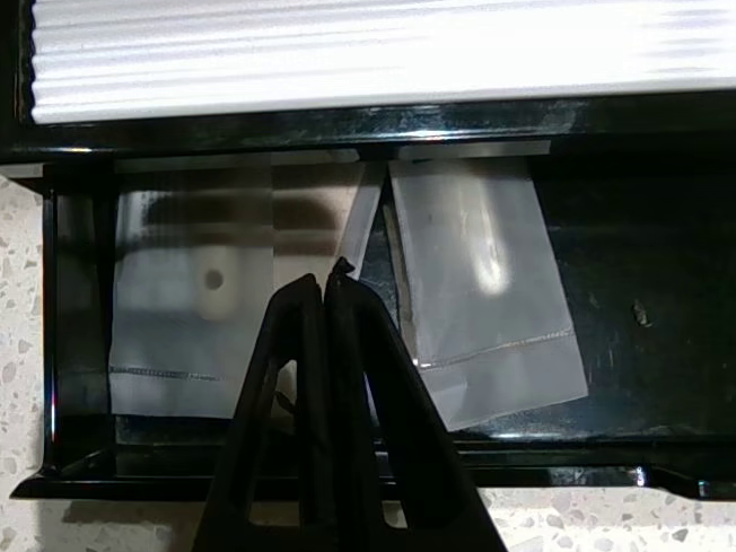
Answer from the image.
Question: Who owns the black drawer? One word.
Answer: Unknown

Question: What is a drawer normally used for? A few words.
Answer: Storing things

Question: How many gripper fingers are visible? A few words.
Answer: Two fingers

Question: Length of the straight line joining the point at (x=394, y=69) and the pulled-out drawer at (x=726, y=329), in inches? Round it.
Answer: approximately 4 inches

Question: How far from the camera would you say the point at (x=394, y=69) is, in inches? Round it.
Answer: approximately 5 inches

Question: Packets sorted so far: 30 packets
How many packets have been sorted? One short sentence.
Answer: 30 packets have been sorted so far.

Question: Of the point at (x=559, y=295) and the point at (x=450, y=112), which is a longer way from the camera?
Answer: the point at (x=559, y=295)

